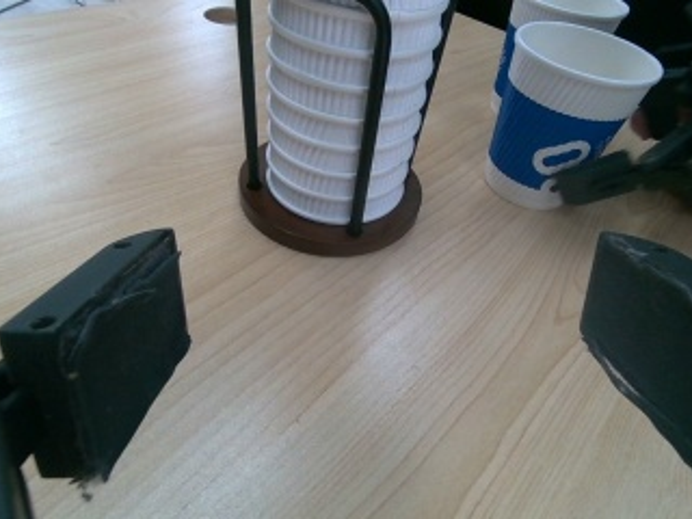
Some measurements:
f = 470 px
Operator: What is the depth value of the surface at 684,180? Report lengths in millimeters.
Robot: 238 millimeters
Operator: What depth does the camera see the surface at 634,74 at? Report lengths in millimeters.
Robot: 270 millimeters
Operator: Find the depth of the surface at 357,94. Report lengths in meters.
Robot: 0.199 meters
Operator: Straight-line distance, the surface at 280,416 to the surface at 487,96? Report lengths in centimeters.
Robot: 34.4 centimeters
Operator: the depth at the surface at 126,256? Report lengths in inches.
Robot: 3.3 inches
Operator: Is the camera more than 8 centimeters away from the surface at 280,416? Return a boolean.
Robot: true
